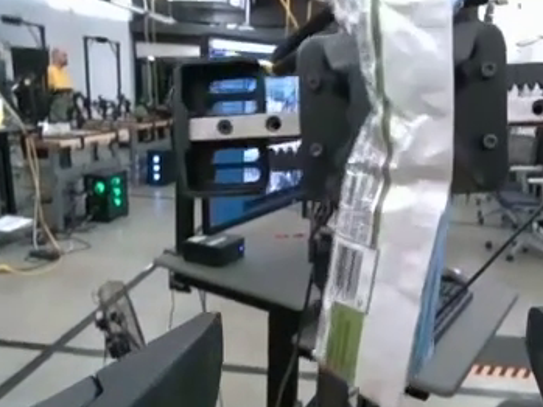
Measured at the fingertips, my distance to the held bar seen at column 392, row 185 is 0.039 m.
